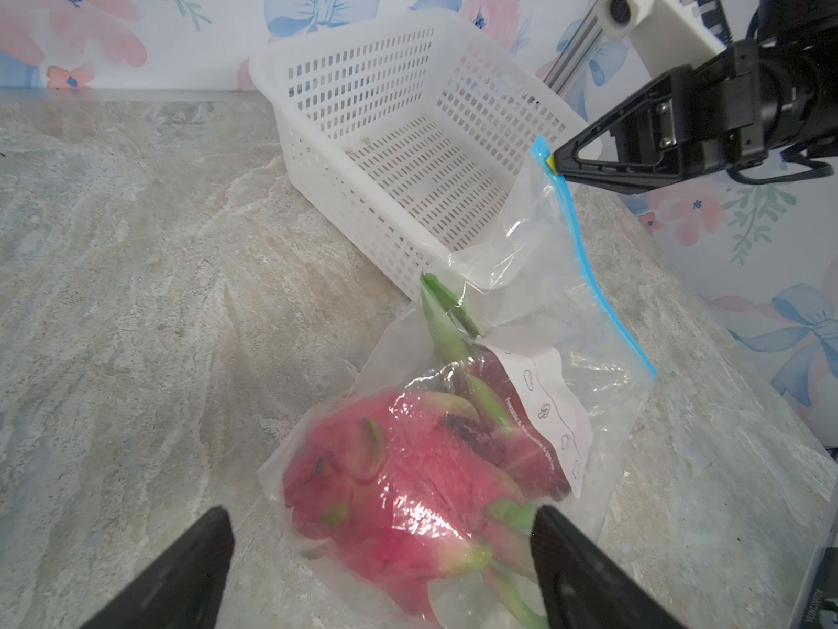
To slip past the white paper label at [554, 409] without contact, should the gripper travel along the left or right part of the frame?
Left

Moving the center of a region of interest from the dragon fruit at [400, 520] over to the white paper label at [554, 409], is the horizontal move to the left or right?
Right

